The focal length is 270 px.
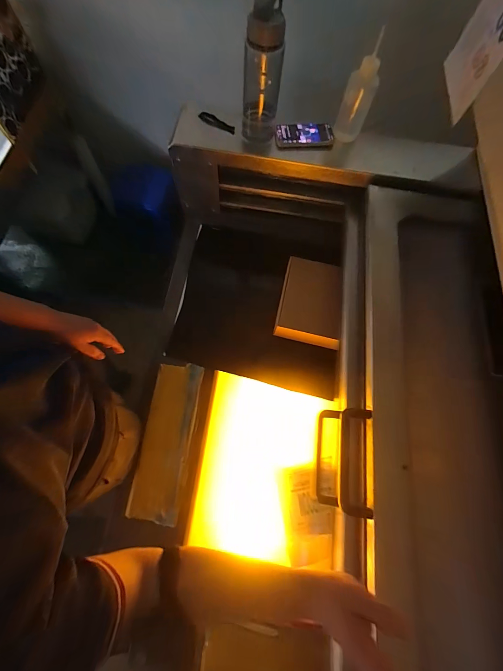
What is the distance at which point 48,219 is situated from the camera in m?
1.69

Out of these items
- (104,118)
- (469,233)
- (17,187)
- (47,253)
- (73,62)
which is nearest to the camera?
(469,233)

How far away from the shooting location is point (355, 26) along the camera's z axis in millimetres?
956

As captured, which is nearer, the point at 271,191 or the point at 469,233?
the point at 469,233

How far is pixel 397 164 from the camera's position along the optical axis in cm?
75.9

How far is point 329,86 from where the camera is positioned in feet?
3.75

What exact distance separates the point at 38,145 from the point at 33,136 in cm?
4.1

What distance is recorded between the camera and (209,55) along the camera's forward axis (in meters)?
1.09

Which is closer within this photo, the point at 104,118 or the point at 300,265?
the point at 300,265

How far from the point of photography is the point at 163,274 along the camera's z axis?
1949 millimetres

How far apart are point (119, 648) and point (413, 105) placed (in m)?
1.80

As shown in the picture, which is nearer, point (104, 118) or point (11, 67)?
point (11, 67)

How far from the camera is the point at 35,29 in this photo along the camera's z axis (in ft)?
3.78

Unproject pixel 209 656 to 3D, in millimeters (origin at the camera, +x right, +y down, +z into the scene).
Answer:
(-101, 763, 650)

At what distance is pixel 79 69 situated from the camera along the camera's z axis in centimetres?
124.4

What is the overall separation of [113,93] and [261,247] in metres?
1.11

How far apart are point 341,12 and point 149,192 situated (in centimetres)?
118.0

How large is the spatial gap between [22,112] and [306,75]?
1.16 meters

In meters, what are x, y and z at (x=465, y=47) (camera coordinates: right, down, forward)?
(0.444, -0.599, 0.568)

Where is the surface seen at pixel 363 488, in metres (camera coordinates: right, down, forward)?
(0.216, 0.296, 0.529)

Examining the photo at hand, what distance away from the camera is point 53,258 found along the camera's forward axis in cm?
180.9

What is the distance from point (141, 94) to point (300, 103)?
75.4 centimetres

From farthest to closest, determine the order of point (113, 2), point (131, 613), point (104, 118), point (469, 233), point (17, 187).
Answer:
point (17, 187)
point (104, 118)
point (113, 2)
point (469, 233)
point (131, 613)
